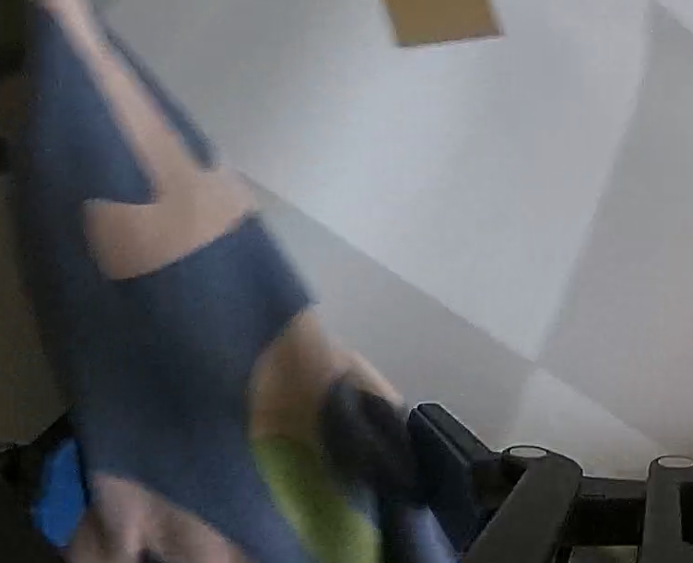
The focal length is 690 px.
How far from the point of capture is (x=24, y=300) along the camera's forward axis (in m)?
0.169

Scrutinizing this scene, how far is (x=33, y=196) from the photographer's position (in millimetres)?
120

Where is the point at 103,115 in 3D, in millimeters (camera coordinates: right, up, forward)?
(-46, 32, 123)

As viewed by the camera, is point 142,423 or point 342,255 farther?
point 342,255

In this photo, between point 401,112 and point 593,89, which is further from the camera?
point 593,89

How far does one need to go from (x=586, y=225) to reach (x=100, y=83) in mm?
160

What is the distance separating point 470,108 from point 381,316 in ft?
0.245

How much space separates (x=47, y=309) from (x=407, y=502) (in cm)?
8.0

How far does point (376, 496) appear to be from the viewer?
134mm

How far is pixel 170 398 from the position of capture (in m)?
0.124

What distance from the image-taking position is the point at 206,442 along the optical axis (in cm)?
12.6

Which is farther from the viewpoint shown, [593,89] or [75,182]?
[593,89]

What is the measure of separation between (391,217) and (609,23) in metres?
0.135

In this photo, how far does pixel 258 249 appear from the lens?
131 mm

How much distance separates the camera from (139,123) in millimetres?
126

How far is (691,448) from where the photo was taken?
0.216 m

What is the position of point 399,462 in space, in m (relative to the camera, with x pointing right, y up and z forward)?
(0.011, -0.036, 0.134)

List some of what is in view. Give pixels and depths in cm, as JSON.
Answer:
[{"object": "bunched garment", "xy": [107, 166], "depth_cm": 12.2}, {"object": "checked worktop", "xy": [531, 129], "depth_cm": 21.9}]
